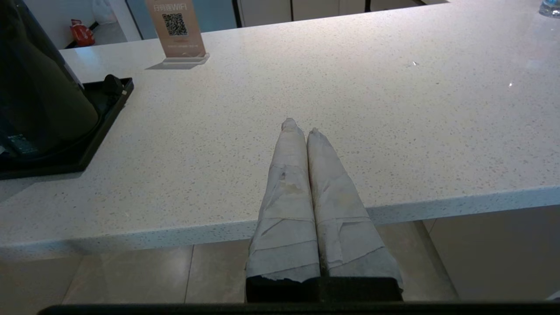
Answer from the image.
Is point column 70, row 267 nearer the camera than the kettle located at column 39, row 86 is?
[a] Yes [b] No

b

Work out how far point column 503, row 95 is from the camera's viewpoint.
[a] 0.786 m [b] 0.417 m [c] 0.221 m

b

point column 220, row 152 or point column 405, row 200 nearer to camera
[a] point column 220, row 152 [b] point column 405, row 200

b

distance from camera to point column 432, row 149?
[a] 0.353 m [b] 0.207 m

a

What's the 3D distance the kettle located at column 39, row 86 to point column 15, row 69?
[a] 0.028 m [b] 0.046 m [c] 0.077 m

a

